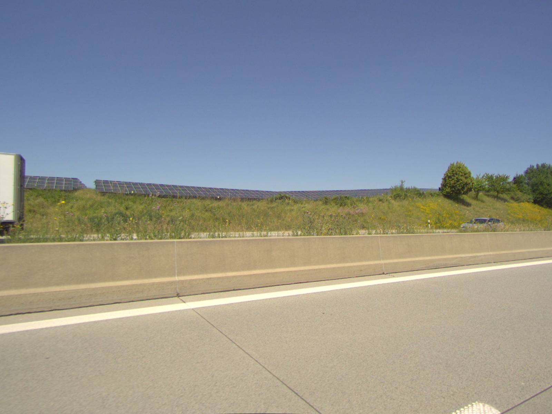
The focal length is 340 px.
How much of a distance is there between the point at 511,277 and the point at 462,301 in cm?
323

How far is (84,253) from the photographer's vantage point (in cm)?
499

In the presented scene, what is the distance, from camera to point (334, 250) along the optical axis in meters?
7.68

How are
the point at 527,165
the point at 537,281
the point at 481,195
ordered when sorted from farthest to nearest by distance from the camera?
the point at 527,165 > the point at 481,195 > the point at 537,281

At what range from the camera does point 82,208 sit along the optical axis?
26.7 metres

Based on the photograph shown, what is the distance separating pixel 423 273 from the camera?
825 centimetres

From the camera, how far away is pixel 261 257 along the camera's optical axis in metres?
6.61

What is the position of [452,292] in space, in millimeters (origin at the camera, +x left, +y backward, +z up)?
(-3294, -6497, -1533)

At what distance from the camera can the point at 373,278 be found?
7.49 metres

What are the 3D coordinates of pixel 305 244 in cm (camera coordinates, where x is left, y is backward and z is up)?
(-61, -728, -78)

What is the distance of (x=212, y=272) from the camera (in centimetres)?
611

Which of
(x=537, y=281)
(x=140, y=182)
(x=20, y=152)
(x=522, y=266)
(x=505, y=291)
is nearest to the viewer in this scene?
(x=505, y=291)

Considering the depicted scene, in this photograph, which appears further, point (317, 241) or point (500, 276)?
point (500, 276)

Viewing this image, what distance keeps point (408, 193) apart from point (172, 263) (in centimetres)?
5638

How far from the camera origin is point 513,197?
7657cm

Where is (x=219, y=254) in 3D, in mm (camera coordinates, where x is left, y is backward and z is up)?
(1046, -6179, -828)

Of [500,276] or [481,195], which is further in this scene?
[481,195]

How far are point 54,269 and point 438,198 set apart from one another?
64090 mm

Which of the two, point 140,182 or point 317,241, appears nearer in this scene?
point 317,241

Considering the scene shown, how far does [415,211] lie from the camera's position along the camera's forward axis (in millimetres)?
49969

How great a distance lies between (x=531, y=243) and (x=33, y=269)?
49.9ft

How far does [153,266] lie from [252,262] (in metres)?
1.87

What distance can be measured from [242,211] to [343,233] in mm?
26016
